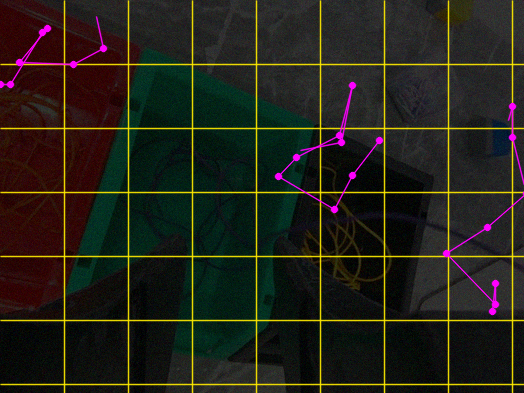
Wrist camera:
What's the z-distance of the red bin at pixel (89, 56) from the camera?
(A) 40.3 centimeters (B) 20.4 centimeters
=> B
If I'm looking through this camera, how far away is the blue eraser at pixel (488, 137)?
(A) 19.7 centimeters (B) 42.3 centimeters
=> B
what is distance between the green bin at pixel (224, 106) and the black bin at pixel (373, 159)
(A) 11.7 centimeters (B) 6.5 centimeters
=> A
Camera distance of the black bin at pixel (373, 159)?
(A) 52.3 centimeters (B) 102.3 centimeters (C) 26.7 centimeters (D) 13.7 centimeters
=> C
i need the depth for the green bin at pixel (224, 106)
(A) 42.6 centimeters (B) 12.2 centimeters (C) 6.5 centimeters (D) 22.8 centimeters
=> D
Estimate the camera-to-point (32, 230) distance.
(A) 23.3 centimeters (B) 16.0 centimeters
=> A
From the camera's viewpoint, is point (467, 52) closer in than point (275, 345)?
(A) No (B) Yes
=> A
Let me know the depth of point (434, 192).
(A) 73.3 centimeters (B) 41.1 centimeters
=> B
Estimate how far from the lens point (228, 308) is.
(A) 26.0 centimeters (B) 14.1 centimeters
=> A
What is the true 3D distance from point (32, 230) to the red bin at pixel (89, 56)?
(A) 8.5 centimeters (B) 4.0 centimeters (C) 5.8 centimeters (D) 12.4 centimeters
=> D
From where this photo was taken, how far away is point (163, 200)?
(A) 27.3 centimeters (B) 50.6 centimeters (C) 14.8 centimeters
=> A
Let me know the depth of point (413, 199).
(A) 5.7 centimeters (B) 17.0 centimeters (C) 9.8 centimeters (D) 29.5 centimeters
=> D
